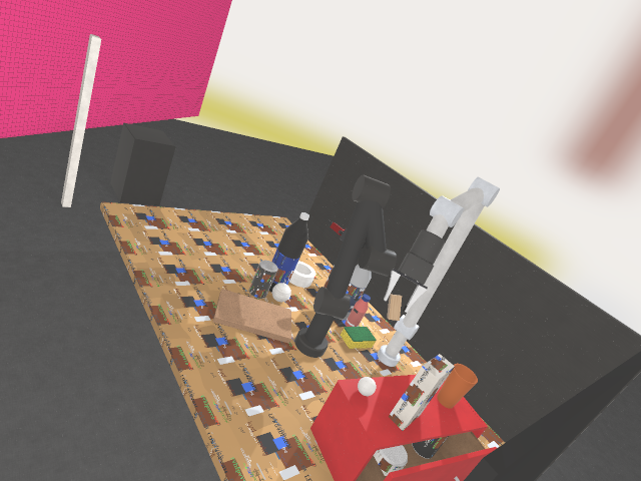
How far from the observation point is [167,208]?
5.712ft

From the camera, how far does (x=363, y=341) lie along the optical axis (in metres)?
1.419

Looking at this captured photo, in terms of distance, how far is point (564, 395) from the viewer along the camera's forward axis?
132.9 cm

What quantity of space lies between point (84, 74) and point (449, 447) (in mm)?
2616

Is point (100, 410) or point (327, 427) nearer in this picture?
point (327, 427)

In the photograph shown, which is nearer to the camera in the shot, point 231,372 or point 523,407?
point 231,372

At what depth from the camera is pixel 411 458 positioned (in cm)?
108.8

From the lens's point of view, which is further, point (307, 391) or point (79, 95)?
point (79, 95)

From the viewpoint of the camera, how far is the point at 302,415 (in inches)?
42.57

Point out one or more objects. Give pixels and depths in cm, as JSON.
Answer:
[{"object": "sponge", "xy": [358, 337], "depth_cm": 142.1}, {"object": "bottle", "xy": [290, 250], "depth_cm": 144.5}, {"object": "block", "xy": [394, 307], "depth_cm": 102.7}, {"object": "can", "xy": [262, 279], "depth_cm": 141.2}]

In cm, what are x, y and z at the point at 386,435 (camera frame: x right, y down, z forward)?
(14.1, 42.0, 90.3)

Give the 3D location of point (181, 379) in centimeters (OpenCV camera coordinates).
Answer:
(-34.1, 34.1, 103.0)

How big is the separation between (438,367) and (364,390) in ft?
0.584

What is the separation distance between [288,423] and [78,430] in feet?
3.269

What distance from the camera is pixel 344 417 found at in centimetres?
95.3

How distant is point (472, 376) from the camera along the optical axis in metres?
1.067

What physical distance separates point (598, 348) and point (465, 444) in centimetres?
53.5

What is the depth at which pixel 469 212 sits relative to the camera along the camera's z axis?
1.118 m
